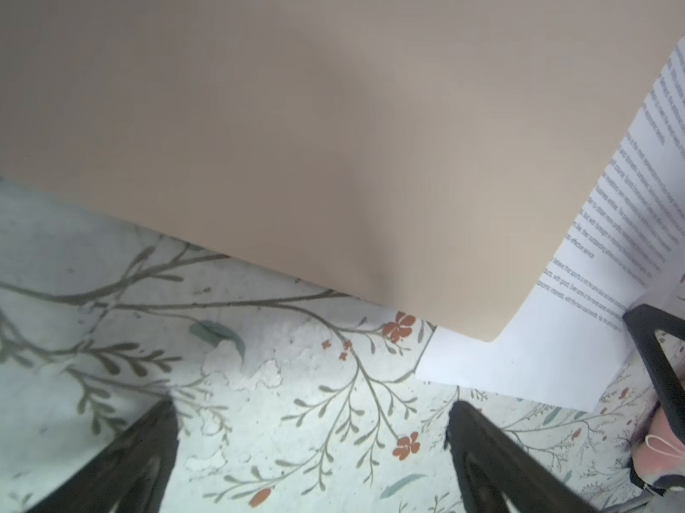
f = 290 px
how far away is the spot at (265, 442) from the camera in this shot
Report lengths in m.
0.113 m

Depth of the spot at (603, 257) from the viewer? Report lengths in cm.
17.8 cm

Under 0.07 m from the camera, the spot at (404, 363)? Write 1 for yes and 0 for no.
0

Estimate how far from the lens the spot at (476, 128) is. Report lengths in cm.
10.8 cm

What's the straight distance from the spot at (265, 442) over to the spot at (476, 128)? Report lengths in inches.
5.4 in

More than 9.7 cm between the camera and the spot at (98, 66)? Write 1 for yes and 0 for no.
0

